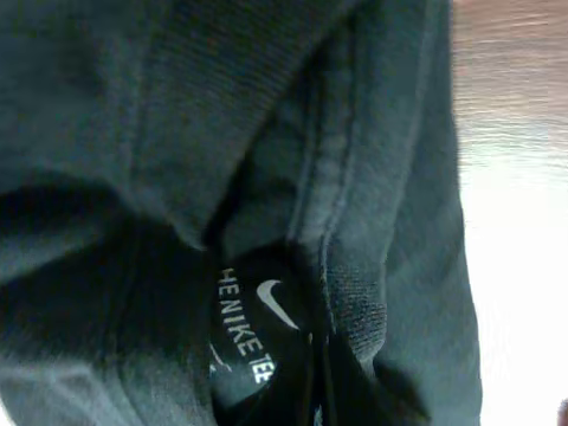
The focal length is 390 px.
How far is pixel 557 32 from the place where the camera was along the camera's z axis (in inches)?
4.11

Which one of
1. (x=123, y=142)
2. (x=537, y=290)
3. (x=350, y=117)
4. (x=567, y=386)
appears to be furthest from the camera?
(x=567, y=386)

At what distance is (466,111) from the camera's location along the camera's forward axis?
120 millimetres

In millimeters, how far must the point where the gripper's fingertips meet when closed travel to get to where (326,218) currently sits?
39

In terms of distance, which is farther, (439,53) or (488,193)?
(488,193)

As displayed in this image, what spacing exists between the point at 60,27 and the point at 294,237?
3.50 inches

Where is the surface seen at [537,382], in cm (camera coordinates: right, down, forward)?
(12.2, 8.2, 17.3)

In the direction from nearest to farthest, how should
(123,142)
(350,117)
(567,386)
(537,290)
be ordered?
1. (350,117)
2. (123,142)
3. (537,290)
4. (567,386)

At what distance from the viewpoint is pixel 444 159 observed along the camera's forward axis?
0.399 feet

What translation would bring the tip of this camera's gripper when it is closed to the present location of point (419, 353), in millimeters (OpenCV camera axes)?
(41, 16, 40)

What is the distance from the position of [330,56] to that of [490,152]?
6.4 centimetres

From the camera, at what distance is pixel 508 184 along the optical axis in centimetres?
12.9

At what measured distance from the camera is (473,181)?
131mm

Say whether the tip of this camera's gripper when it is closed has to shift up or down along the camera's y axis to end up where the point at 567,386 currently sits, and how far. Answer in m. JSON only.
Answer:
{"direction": "down", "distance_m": 0.049}

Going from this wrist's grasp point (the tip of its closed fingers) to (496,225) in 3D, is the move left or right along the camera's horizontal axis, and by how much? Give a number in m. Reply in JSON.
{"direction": "right", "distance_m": 0.072}

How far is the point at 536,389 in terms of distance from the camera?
0.578 ft

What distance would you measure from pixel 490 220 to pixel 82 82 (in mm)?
144

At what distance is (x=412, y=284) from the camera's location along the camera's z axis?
12.7cm

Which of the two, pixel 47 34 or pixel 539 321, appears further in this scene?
pixel 539 321

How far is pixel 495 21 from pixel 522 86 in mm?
22

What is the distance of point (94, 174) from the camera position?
13.5 centimetres

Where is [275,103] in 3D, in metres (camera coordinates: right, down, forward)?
(-0.002, -0.032, 0.113)

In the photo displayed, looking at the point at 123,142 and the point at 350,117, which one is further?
the point at 123,142

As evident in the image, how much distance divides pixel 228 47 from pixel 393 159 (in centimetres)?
5.6

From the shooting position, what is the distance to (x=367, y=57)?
0.104m

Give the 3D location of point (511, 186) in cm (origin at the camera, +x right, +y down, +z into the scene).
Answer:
(8.1, -0.9, 12.9)
